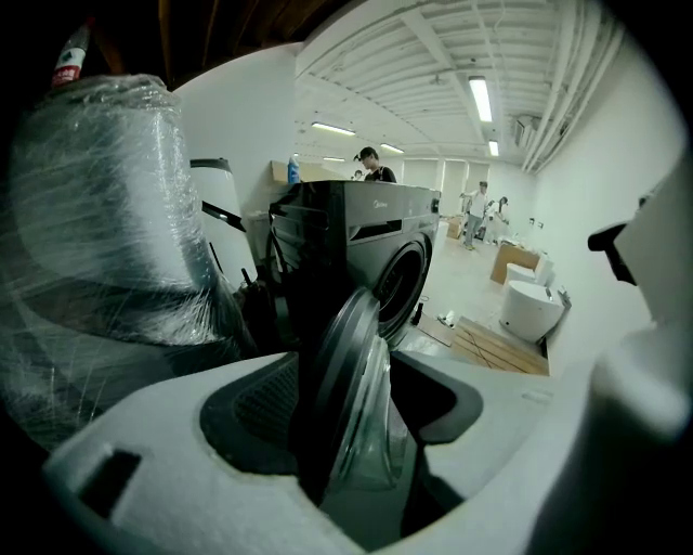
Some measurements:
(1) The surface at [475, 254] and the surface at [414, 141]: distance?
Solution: 3.746 metres
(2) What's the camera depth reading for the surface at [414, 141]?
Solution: 3.941 metres
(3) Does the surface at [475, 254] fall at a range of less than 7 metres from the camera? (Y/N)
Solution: Y
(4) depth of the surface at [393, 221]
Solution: 0.416 metres
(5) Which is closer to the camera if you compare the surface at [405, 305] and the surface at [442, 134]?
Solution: the surface at [405, 305]
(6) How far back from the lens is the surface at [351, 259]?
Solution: 0.378 metres
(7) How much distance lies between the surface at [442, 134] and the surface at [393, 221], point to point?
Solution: 4.958 metres
